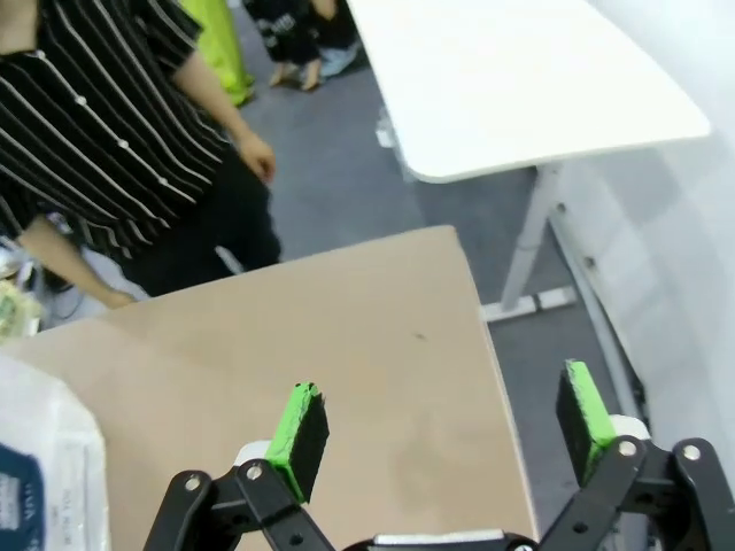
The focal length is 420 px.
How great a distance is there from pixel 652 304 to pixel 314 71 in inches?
85.20

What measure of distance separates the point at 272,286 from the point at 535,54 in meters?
0.72

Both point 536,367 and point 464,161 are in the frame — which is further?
point 536,367

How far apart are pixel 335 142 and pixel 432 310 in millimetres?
1773

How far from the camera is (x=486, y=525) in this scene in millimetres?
367

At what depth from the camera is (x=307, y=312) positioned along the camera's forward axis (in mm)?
518

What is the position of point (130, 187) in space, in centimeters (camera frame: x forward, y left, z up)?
(58.7, 36.9, 16.0)

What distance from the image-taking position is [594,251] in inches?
55.56

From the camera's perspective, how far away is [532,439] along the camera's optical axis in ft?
4.07

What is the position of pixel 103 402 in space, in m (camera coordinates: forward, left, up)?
(0.495, 0.360, -0.160)

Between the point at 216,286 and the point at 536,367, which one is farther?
the point at 536,367

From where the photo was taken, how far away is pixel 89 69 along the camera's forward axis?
429 millimetres

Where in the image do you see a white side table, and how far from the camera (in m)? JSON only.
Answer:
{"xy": [517, 80], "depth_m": 0.692}

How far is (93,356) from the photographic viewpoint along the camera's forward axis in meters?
0.53

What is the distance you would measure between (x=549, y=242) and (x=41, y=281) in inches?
105.32

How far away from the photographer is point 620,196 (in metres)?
1.15

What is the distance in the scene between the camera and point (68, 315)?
1.79 m

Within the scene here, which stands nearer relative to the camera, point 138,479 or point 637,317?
point 138,479
